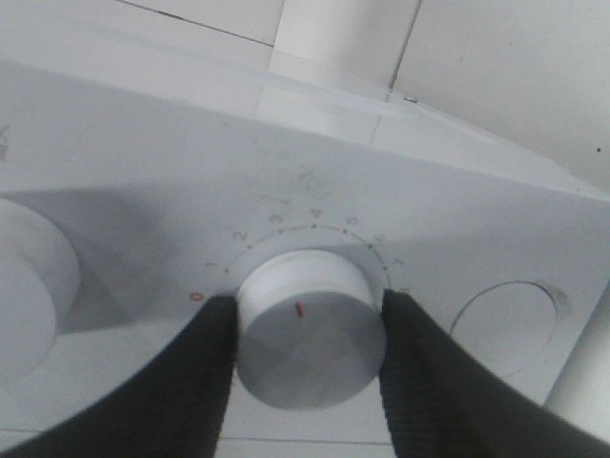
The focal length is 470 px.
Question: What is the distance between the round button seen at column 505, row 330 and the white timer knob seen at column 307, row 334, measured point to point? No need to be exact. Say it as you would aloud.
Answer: seven centimetres

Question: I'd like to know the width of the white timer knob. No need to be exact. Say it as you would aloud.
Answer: three centimetres

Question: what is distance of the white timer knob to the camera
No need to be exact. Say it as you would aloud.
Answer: eleven centimetres

